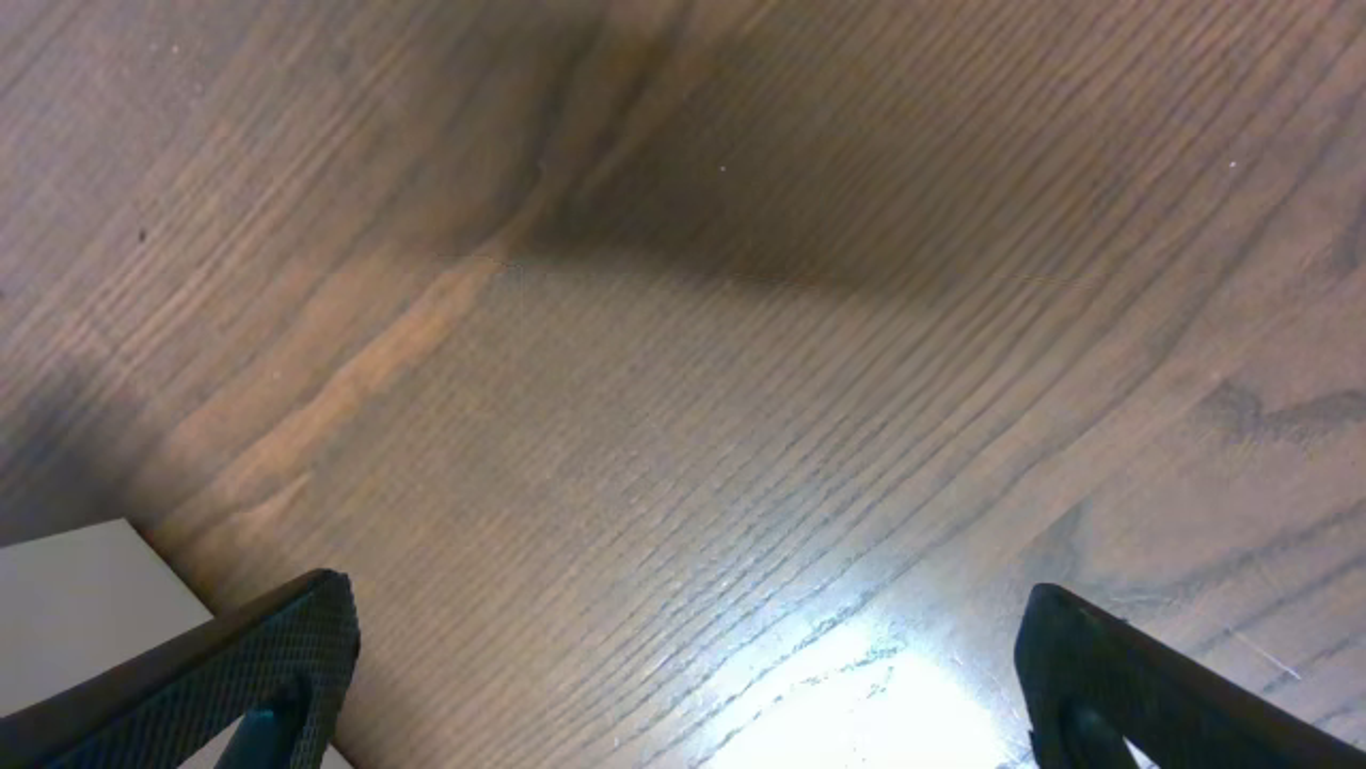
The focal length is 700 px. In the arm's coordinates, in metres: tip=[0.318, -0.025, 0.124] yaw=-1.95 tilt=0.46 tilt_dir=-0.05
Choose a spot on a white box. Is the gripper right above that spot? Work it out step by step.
White box: at (88, 609)
Where the gripper would land: (743, 490)
Offset right in the picture ≈ -0.214 m
Offset up in the picture ≈ -0.041 m
Picture right, in the arm's axes = (cos(yaw), sin(yaw)) = (cos(-1.95), sin(-1.95)) = (-0.370, -0.929)
Picture up, in the arm's axes = (-sin(yaw), cos(yaw)) = (0.929, -0.370)
Move = offset right × picture right + offset up × picture up = -0.214 × (-0.370, -0.929) + (-0.041) × (0.929, -0.370) = (0.041, 0.214) m
New position = tip + move = (0.318, -0.025) + (0.041, 0.214) = (0.359, 0.189) m
Length of the move = √(0.041² + 0.214²) = 0.218 m
Lined up (within 0.02 m)? 0.218 ≥ 0.02, so no
